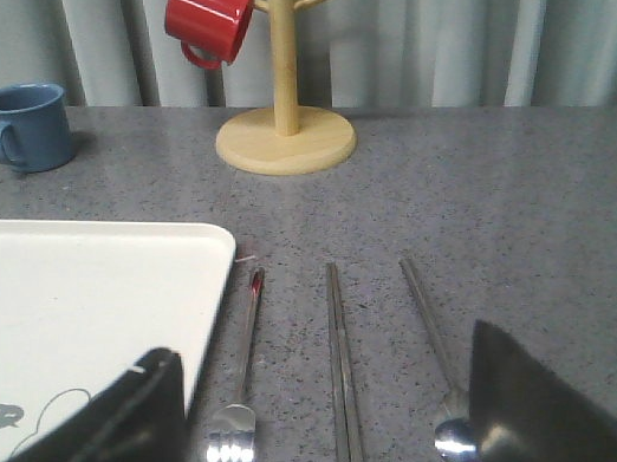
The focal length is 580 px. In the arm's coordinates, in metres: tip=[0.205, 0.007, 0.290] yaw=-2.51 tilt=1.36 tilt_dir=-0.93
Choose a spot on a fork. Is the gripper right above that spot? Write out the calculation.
Fork: pixel (232, 428)
Spot straight below the gripper: below the image
Error right in the image ≈ -0.063 m
Error up in the image ≈ 0.125 m
Image right, in the arm's axes = (cos(yaw), sin(yaw)) = (cos(-2.51), sin(-2.51)) = (-0.807, -0.590)
Image up, in the arm's axes = (-sin(yaw), cos(yaw)) = (0.590, -0.807)
Move = error right × image right + error up × image up = -0.063 × (-0.807, -0.590) + 0.125 × (0.590, -0.807) = (0.125, -0.064) m
Goal = tip + move = (0.205, 0.007) + (0.125, -0.064) = (0.330, -0.057) m
Length of the move = √(0.125² + (-0.064)²) = 0.140 m
Lined up (within 0.02 m)? 0.140 ≥ 0.02, so no
